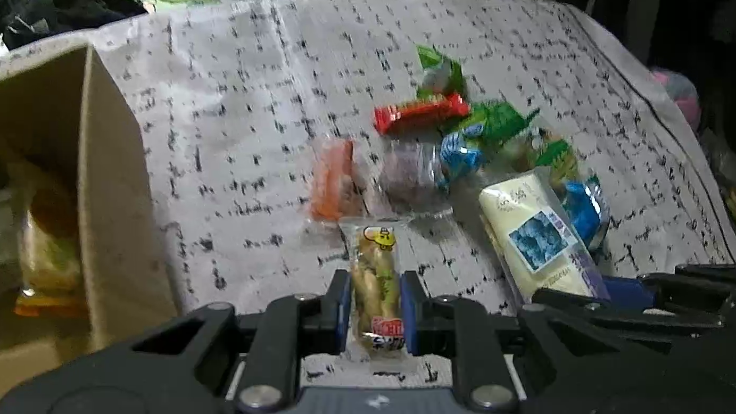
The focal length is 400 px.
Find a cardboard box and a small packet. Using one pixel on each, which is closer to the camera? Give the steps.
Cardboard box: at (60, 113), depth ~ 17.5 cm
Small packet: at (427, 110), depth ~ 28.9 cm
Comparison: 17.5 < 28.9
Closer to the camera: cardboard box
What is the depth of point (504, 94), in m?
0.346
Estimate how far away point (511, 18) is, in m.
0.421
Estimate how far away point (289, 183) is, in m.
0.261
